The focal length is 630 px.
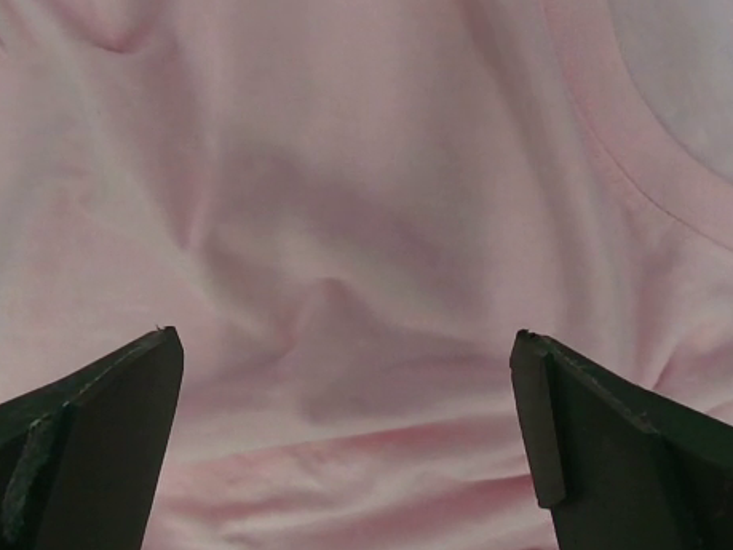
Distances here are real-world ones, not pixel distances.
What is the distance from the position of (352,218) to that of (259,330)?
5.3 cm

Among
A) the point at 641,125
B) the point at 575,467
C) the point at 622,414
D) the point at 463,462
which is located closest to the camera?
the point at 622,414

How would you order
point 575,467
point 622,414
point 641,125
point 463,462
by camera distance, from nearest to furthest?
point 622,414 → point 575,467 → point 641,125 → point 463,462

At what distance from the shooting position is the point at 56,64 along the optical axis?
0.672 ft

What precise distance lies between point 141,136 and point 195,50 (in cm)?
3.4

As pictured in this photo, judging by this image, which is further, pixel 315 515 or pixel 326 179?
pixel 315 515

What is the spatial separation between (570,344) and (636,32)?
100mm

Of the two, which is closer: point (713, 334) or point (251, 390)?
point (713, 334)

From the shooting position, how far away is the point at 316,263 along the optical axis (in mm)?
217

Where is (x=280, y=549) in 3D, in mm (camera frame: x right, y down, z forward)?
(-33, 106, 240)

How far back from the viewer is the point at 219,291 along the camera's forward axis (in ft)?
0.732

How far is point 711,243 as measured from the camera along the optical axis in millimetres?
199

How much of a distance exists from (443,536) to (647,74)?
17.3 cm

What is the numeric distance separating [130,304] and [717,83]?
0.209 metres

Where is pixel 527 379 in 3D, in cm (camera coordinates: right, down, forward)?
(3.8, 2.4, 14.7)

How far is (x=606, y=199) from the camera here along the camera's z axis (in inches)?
7.87

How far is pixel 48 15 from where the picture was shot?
20.3 centimetres

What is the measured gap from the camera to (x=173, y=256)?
0.728ft

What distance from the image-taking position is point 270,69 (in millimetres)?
201

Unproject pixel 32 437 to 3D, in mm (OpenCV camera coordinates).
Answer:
(-45, 22, 84)

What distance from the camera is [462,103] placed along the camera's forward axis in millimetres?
198

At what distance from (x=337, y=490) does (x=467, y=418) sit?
0.057 meters

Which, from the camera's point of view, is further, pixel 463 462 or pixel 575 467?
pixel 463 462
